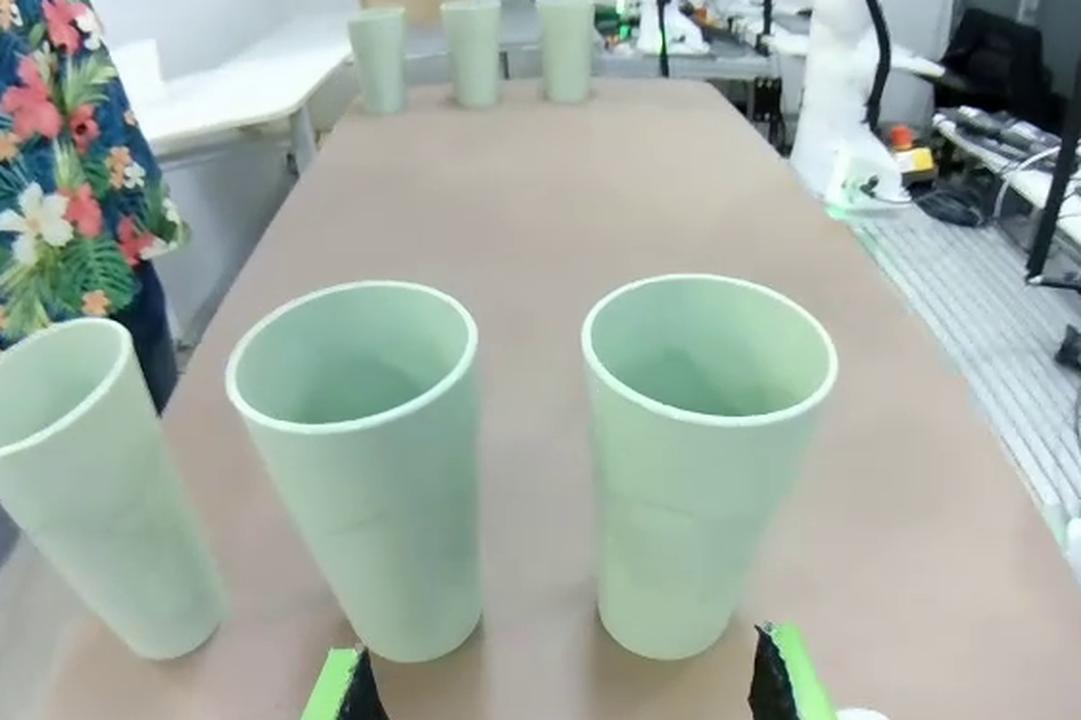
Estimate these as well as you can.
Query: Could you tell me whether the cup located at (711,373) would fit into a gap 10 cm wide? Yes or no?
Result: yes
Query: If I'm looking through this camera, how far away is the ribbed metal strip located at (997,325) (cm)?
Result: 75.3 cm
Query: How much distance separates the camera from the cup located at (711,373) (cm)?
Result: 28.1 cm
